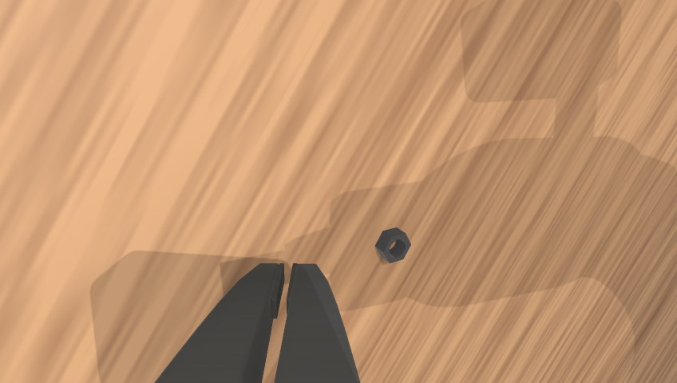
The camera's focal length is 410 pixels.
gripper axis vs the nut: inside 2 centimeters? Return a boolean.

false

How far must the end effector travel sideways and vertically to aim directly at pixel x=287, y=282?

0.2 centimeters left; 1.1 centimeters down

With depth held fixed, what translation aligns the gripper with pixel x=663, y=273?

22.6 centimeters right; 8.2 centimeters down

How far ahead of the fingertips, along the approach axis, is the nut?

~2.8 centimeters

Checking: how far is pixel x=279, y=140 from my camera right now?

~10.6 centimeters

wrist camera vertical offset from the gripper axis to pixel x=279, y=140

3.3 centimeters up

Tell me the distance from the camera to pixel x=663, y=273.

~26.9 centimeters

